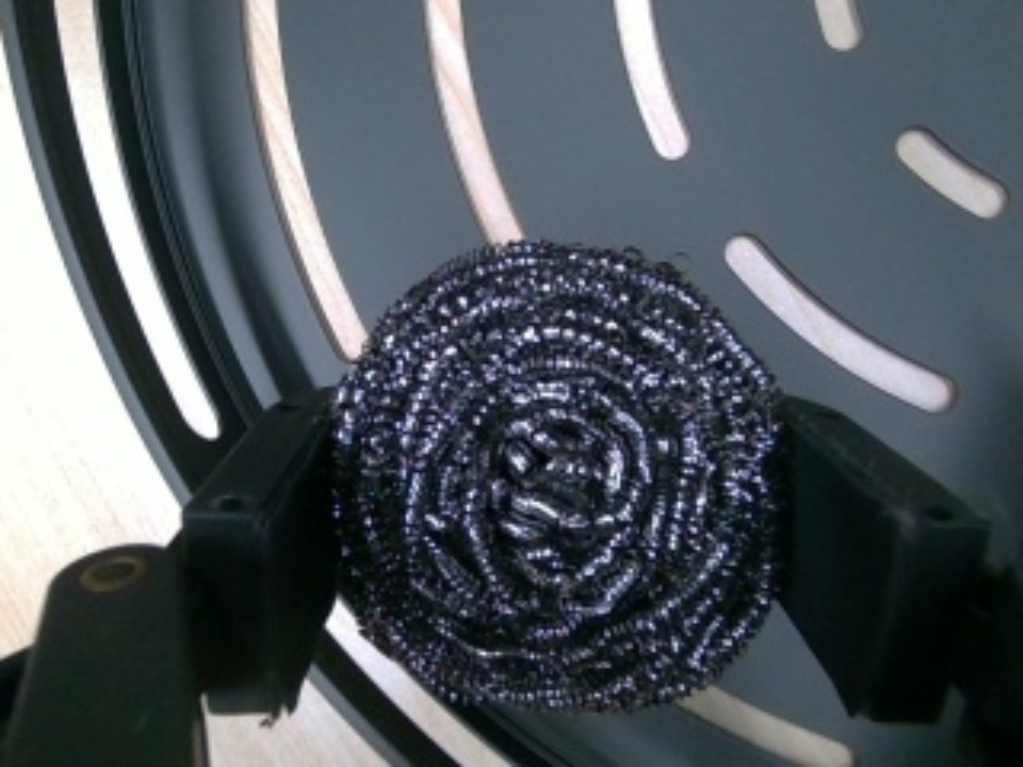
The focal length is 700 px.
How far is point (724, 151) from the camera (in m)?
0.147
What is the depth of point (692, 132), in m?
0.147
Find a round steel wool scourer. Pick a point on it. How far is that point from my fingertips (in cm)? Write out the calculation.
Where the fingertips would meet: at (533, 423), depth: about 11.2 cm
Round steel wool scourer: at (557, 429), depth: about 7.9 cm
Ahead = object depth - fingertip depth = 7.9 - 11.2 = -3.3 cm
Right of the fingertips: about 0.0 cm
Down from the fingertips: about -0.1 cm
Straight-line distance = sqrt(ahead^2 + right^2 + down^2) = sqrt((-3.3)^2 + 0.0^2 + (-0.1)^2) = 3.3 cm
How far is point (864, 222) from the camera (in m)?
0.146
